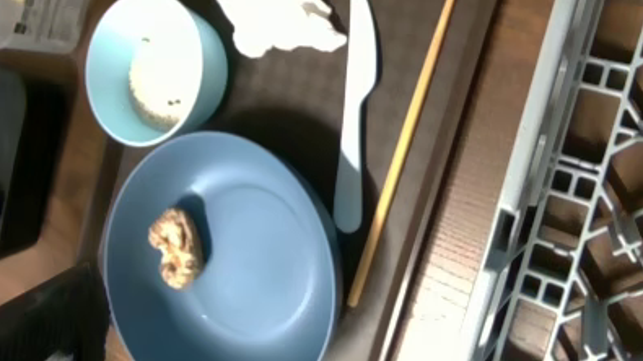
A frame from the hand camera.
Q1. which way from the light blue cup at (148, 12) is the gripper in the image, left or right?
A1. right

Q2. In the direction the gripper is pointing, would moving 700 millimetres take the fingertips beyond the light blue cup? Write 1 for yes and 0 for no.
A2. 1

